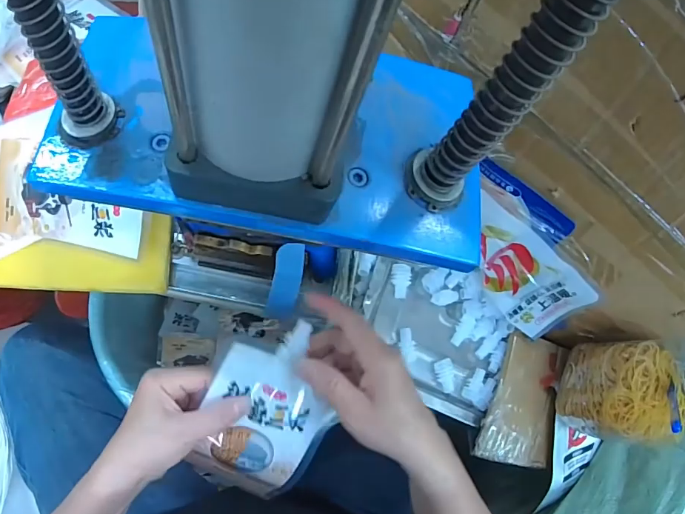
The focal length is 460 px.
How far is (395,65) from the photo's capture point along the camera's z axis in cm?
25.2

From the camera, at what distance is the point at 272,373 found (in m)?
0.331

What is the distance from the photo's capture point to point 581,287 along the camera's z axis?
0.363 meters

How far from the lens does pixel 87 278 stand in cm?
36.9

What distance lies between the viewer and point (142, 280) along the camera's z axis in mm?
382

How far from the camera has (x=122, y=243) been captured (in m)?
0.374

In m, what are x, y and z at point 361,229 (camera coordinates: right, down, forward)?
(0.009, -0.013, 0.217)

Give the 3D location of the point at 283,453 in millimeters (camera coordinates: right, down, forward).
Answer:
(-39, 154, 334)

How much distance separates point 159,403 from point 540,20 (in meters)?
0.317

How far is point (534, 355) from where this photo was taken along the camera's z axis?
1.441 feet

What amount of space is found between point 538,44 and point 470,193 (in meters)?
0.111

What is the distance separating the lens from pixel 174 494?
0.413 m

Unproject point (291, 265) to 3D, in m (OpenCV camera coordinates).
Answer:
(-0.042, 0.007, 0.375)

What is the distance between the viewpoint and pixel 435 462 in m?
0.309
